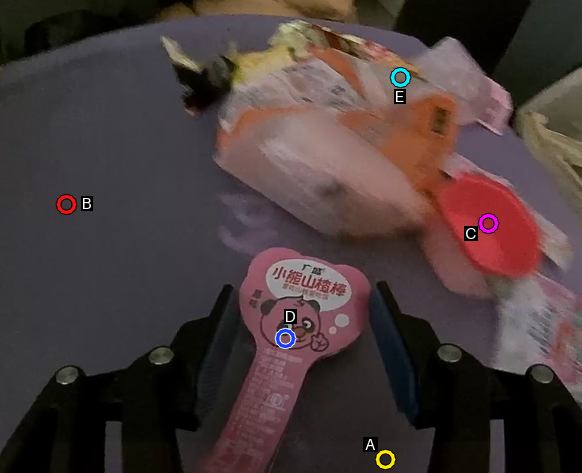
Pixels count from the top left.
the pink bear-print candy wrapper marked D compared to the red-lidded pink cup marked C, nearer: pink bear-print candy wrapper
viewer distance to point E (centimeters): 19.2
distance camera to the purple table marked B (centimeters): 15.1
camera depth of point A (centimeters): 10.6
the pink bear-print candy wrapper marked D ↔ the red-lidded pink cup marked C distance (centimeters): 14.4
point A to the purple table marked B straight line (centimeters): 19.8
